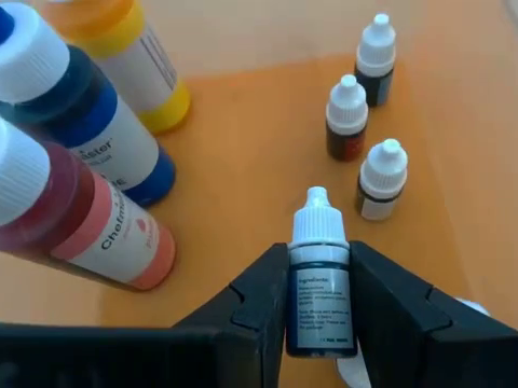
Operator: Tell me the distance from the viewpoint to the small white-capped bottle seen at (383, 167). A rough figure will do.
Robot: 13 centimetres
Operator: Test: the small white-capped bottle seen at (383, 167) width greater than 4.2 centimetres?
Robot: no
